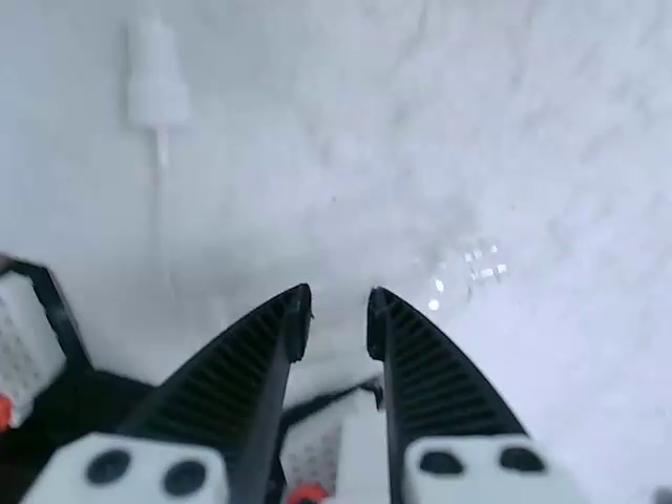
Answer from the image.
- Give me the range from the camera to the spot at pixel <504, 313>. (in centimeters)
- Around 21.9 cm.
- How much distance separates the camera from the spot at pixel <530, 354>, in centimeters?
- Around 22.5 cm.
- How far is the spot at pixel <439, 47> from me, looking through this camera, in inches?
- Around 7.4 in.
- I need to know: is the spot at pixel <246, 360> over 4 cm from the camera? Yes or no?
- Yes.
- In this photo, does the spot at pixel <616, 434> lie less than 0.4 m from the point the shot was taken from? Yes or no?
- Yes.
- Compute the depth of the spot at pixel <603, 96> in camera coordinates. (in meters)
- Around 0.187 m.
